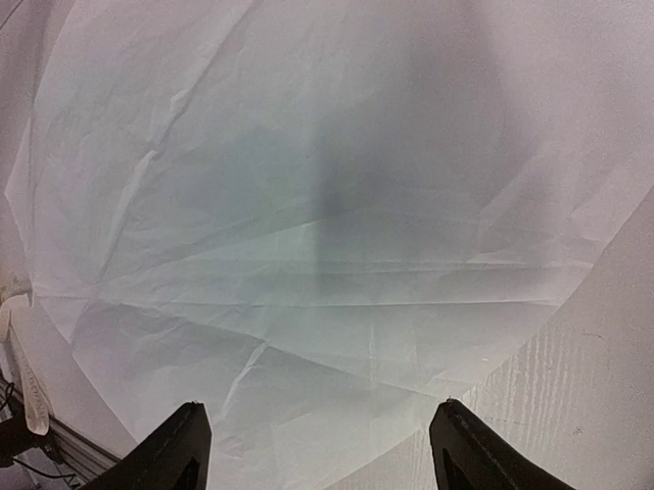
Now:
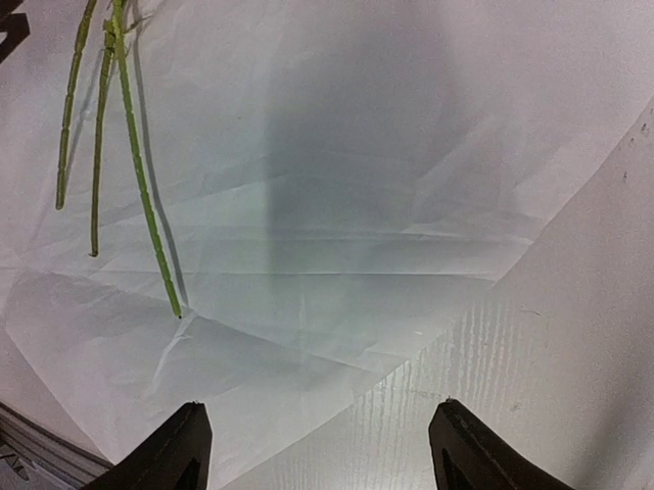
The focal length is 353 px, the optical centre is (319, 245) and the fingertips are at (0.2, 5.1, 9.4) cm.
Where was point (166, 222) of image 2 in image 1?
[236, 257]
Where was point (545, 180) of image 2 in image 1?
[602, 202]
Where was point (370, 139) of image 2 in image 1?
[433, 172]
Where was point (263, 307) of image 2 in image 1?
[333, 338]
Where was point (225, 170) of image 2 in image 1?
[295, 207]
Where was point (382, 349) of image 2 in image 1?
[449, 376]
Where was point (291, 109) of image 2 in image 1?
[357, 147]
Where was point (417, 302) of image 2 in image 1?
[483, 330]
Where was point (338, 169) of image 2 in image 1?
[405, 203]
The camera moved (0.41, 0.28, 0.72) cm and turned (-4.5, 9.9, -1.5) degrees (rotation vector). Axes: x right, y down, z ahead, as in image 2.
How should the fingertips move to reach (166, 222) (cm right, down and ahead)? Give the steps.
In image 1: (236, 257)
Lens distortion: small
Without the rotation = (236, 257) rotated by (4.5, -9.9, 1.5) degrees = (168, 226)
Shift in y = 226 - 222 = 4 px, too small to triangulate
Estimated depth ≈ 19.7 cm
Right of the camera ≈ -9.2 cm
Down from the camera ≈ -1.4 cm
Offset = (right, down, depth) - fingertips = (-9.2, -1.4, 19.7) - (0.2, 5.1, 9.4) = (-9.4, -6.5, 10.3) cm
Between the fingers? no
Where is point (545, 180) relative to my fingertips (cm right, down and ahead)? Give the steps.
In image 1: (602, 202)
Lens distortion: too large to triangulate
Estimated depth ≈ 15.0 cm
Right of the camera ≈ 11.3 cm
Down from the camera ≈ -3.3 cm
Offset = (right, down, depth) - fingertips = (11.3, -3.3, 15.0) - (0.2, 5.1, 9.4) = (11.1, -8.4, 5.6) cm
Between the fingers? no
